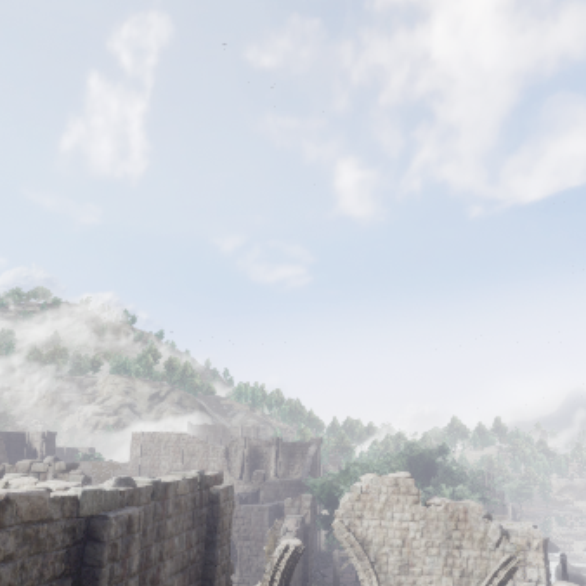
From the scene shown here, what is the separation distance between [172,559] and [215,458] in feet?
167

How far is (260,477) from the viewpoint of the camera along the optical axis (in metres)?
58.7

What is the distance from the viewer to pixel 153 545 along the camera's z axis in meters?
10.8

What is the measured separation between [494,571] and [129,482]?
11.5 meters

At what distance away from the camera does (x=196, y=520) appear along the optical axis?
12998 millimetres

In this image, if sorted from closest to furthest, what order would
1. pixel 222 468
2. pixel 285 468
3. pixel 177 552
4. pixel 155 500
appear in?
pixel 155 500
pixel 177 552
pixel 222 468
pixel 285 468

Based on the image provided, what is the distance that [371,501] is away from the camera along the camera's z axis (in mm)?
17207

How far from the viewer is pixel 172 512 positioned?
11661 millimetres

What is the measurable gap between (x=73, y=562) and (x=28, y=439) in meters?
68.8

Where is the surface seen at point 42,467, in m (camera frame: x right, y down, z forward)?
(-9.19, 6.61, 19.81)

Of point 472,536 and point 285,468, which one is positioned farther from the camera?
point 285,468

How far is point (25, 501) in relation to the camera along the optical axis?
719 cm

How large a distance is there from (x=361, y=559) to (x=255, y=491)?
140 ft

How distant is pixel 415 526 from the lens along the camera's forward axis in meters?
16.7

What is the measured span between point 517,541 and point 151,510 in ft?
68.1

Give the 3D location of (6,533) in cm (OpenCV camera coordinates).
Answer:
(-364, 312, 680)

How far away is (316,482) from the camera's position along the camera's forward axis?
4779cm

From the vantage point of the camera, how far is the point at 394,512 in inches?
668

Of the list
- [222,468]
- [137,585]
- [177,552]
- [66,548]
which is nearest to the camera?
[66,548]

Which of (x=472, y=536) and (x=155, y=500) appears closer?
(x=155, y=500)

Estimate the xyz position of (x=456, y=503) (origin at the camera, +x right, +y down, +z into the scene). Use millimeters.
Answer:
(4964, 6612, 16687)

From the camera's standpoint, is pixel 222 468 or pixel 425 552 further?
pixel 222 468

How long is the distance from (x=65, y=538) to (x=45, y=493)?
95 centimetres
